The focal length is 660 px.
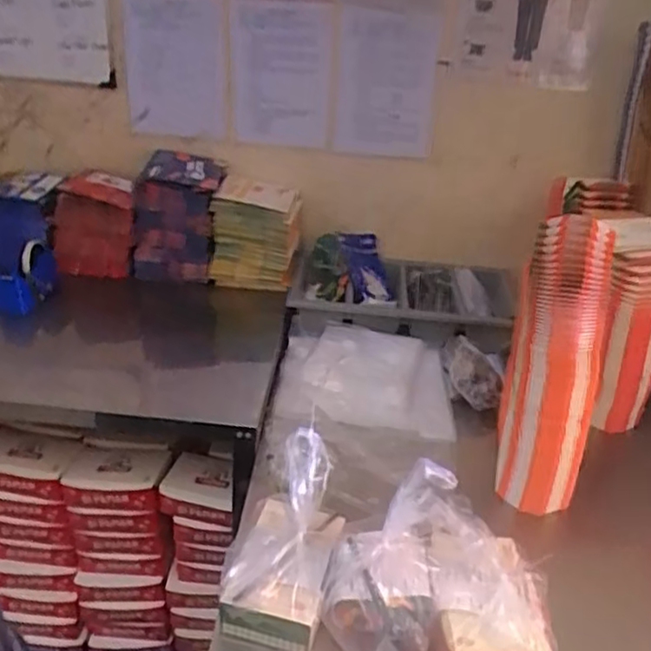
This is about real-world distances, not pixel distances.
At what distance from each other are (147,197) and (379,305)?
0.569m

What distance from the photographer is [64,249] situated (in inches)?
57.63

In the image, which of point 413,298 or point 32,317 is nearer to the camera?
point 32,317

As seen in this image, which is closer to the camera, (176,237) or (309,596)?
(309,596)

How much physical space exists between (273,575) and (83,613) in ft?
2.644

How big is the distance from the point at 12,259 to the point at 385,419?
837 millimetres

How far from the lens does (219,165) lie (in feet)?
4.887

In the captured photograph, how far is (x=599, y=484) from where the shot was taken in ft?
3.718

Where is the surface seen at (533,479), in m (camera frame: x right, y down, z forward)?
(0.299, 0.222, 0.956)

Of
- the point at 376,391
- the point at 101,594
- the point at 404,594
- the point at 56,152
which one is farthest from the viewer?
the point at 56,152

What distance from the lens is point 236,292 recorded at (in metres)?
1.520

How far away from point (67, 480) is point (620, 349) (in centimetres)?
101.0

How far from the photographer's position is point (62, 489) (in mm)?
1240

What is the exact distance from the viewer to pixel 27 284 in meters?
1.296

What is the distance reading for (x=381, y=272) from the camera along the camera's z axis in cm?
161.1

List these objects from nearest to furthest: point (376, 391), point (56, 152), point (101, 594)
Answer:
point (376, 391) < point (101, 594) < point (56, 152)

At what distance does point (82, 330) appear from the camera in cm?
159.7

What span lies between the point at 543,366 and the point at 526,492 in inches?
7.39

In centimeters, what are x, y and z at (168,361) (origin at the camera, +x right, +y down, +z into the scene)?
(-37.4, 8.6, 158.5)

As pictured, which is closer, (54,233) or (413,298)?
(54,233)

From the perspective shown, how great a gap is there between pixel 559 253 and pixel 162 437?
2.718ft

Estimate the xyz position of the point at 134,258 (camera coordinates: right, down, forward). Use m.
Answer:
(-0.414, -0.145, 1.435)

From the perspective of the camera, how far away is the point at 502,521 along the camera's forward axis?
3.492ft
